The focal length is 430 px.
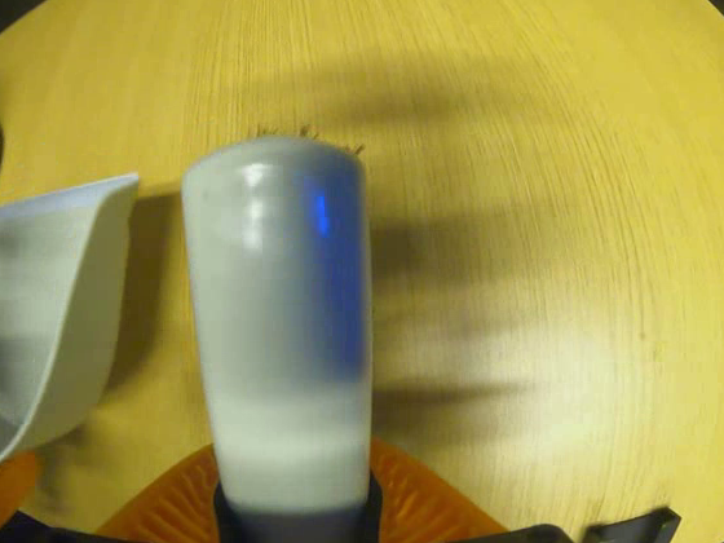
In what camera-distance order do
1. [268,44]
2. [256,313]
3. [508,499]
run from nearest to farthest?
[256,313]
[508,499]
[268,44]

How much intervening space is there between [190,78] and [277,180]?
10.57 inches

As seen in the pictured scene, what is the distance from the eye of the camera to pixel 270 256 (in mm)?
77

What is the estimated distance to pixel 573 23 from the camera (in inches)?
8.75

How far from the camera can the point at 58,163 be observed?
277mm

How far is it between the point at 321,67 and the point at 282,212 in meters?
0.225

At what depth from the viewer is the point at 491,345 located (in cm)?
20.2

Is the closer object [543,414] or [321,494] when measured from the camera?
[321,494]

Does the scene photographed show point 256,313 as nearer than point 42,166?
Yes

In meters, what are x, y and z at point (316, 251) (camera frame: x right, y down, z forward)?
(-0.009, -0.004, 0.080)

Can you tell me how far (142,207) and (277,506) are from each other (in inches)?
9.49

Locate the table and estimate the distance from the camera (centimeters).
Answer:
(595, 190), 20.5 centimeters

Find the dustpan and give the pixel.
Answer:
(18,321)

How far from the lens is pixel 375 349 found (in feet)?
0.697

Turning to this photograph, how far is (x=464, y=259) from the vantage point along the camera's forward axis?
0.213 metres

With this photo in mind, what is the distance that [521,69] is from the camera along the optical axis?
225 millimetres

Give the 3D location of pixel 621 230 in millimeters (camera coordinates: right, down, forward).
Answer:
(146, -26, 198)

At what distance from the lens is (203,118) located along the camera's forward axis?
25.8cm
